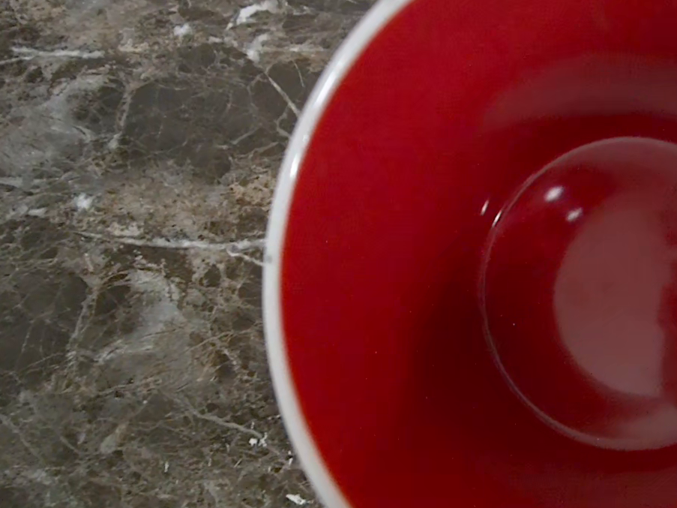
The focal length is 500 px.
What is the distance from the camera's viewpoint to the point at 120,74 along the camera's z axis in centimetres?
31.0

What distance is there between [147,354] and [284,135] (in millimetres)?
115

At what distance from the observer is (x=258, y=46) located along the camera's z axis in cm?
30.5

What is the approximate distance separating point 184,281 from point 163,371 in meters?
0.038

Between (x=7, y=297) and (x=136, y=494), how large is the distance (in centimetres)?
10.4

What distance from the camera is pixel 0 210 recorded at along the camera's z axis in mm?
286

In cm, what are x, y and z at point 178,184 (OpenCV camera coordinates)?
(-7.1, -3.1, 27.5)

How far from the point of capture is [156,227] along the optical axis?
0.876 ft

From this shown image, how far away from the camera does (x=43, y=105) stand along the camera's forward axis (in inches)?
12.18

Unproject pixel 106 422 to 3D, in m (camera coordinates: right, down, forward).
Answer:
(-0.088, 0.064, 0.233)

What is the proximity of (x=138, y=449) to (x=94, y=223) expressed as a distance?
103mm

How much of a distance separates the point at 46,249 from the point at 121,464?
102mm

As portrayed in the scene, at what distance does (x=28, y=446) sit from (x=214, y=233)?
0.342ft

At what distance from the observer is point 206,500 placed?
8.34 inches

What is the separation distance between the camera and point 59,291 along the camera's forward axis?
262 millimetres

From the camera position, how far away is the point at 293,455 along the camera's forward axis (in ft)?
0.695

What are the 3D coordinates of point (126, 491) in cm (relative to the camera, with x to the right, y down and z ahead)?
(-7.7, 8.6, 22.0)

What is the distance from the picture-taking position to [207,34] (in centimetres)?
31.4
